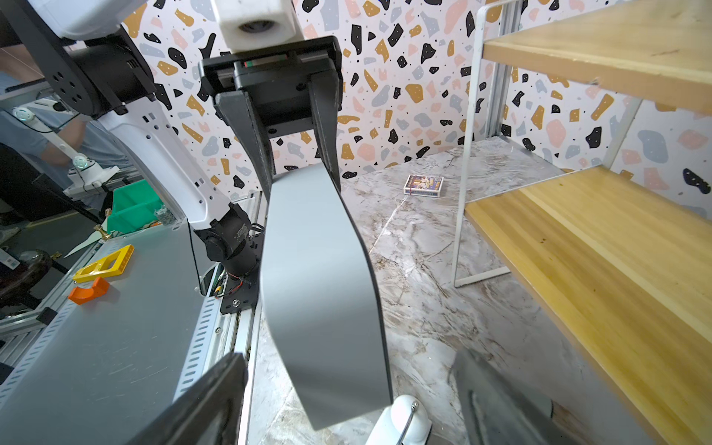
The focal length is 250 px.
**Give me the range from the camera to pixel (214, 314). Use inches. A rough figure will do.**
19

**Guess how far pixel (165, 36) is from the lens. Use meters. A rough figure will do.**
0.56

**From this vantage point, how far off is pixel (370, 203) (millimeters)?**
647

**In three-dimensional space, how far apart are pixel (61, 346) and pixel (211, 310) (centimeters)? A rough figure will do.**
32

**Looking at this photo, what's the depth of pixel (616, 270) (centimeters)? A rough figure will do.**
23

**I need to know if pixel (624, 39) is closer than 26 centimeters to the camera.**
yep

